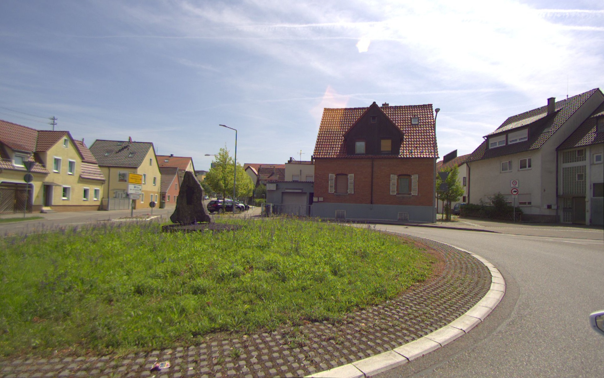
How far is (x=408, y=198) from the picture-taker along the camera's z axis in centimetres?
2349

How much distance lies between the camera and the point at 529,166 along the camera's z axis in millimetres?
27663

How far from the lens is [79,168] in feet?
106

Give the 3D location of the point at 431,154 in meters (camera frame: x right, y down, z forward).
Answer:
(9.42, -2.61, 22.95)

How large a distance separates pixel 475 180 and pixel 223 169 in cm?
2817

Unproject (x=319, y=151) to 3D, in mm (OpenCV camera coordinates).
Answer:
(1264, -3123, 25505)

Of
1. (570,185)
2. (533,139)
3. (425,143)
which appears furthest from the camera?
(533,139)

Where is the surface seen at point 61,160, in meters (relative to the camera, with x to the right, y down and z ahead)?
(-23.34, -2.88, 29.82)

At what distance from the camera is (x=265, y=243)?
6681 mm

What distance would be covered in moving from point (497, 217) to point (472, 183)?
6.93 metres

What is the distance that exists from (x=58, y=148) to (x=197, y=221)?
2926cm

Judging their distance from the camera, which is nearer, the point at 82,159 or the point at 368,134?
the point at 368,134

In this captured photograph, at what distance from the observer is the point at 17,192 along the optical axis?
25.4 metres

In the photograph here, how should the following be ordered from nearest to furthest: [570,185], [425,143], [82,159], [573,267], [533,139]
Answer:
[573,267] → [425,143] → [570,185] → [533,139] → [82,159]

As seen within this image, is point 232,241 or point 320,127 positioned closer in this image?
point 232,241

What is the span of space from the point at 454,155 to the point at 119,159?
4884 cm

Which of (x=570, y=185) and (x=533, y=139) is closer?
(x=570, y=185)

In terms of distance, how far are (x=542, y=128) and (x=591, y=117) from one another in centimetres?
359

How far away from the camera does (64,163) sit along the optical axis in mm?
30191

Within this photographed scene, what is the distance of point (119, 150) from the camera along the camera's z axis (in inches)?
1689

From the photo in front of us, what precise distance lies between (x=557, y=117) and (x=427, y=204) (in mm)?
16249

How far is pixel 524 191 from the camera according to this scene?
2787 cm

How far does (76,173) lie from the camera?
31.7 m
